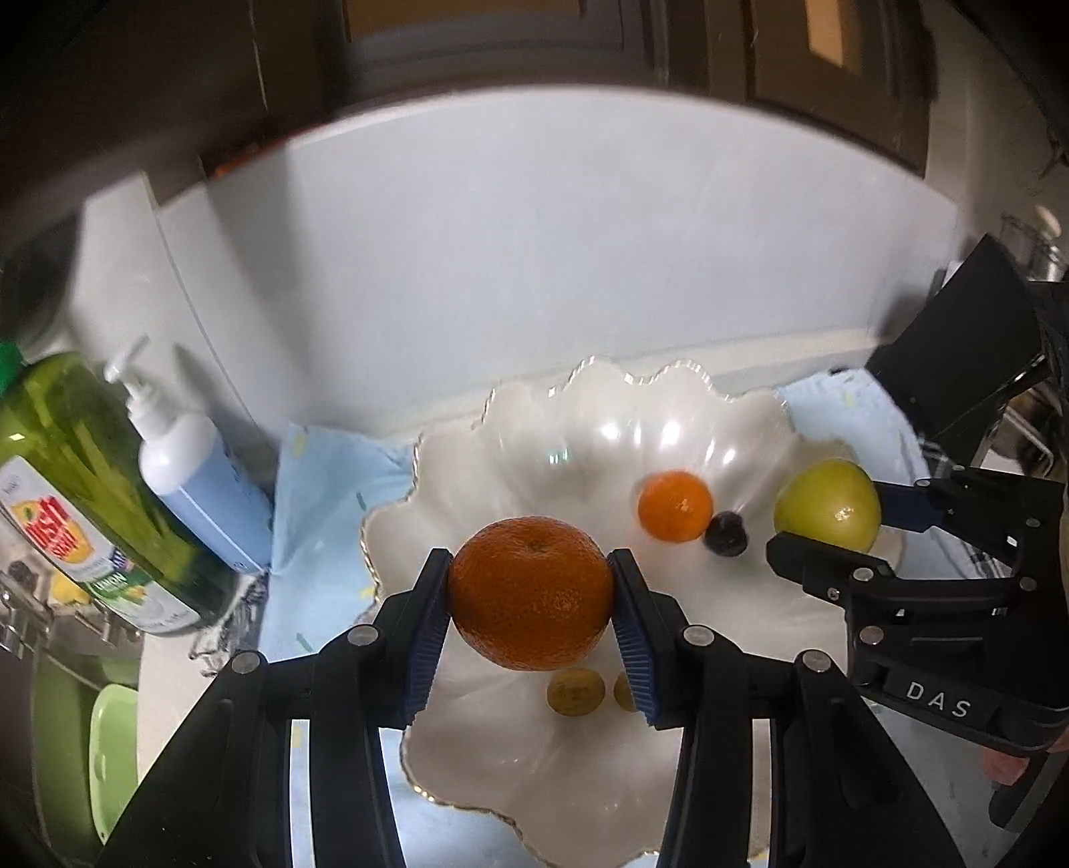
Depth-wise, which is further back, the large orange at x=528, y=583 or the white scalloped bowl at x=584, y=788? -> The white scalloped bowl
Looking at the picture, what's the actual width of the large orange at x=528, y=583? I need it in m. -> Around 0.04 m
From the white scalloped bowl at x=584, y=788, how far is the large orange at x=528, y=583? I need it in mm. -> Around 126 mm
